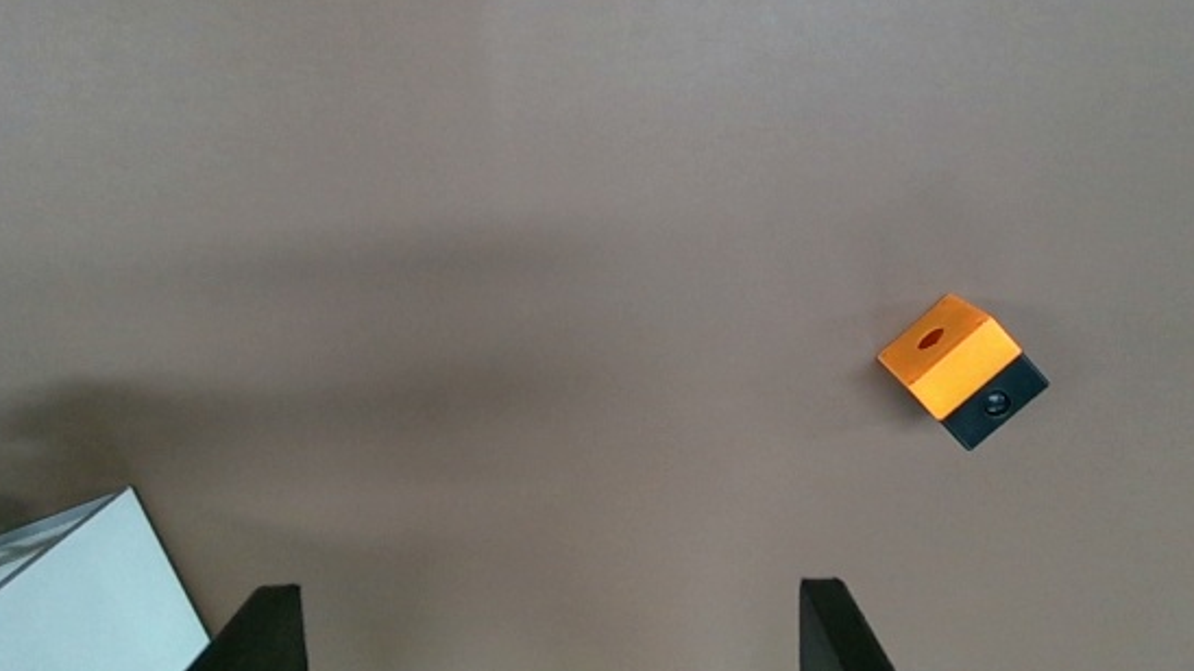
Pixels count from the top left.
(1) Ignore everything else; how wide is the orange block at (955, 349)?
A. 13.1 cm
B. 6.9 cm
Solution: B. 6.9 cm
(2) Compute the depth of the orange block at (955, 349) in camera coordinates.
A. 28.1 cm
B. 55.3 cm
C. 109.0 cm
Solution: B. 55.3 cm
